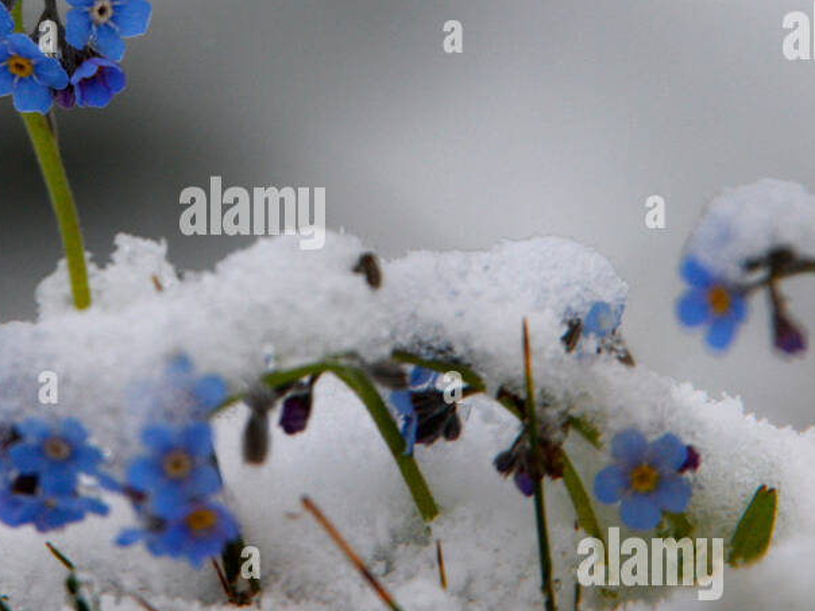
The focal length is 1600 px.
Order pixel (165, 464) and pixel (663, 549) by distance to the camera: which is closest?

pixel (165, 464)

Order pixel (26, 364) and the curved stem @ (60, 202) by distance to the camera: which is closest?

pixel (26, 364)

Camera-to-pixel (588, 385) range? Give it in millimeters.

143

